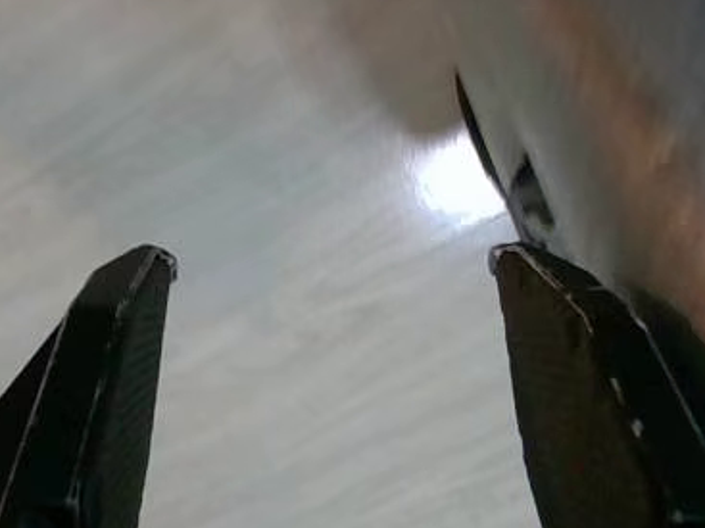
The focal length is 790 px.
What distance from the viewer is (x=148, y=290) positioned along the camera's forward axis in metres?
0.094

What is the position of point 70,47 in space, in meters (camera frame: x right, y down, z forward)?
(-0.189, -0.145, 0.502)

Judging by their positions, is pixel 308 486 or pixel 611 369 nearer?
pixel 611 369

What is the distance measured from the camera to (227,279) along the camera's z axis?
556 mm

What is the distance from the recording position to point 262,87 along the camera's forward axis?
510mm

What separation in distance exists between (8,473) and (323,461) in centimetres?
54.7

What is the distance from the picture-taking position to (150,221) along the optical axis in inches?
21.44

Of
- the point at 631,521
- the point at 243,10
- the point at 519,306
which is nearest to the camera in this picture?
the point at 631,521

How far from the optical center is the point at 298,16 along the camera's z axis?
1.618 feet

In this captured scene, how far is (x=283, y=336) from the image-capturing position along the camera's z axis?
0.569 m

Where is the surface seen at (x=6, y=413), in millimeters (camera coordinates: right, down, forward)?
(-33, 14, 73)

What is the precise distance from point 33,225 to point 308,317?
209mm

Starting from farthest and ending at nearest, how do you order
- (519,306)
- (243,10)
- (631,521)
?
1. (243,10)
2. (519,306)
3. (631,521)

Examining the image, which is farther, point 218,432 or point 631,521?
point 218,432

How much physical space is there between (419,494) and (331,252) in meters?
0.198

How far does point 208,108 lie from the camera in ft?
1.695

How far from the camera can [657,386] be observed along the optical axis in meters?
0.076

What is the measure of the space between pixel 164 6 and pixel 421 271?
0.816 feet

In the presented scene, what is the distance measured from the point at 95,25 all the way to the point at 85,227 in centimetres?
14.3

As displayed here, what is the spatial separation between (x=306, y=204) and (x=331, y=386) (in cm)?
13.7

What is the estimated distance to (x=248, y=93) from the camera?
51.2cm

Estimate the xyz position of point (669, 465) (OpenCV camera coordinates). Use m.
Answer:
(0.026, 0.017, 0.070)

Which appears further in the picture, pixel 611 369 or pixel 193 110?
pixel 193 110
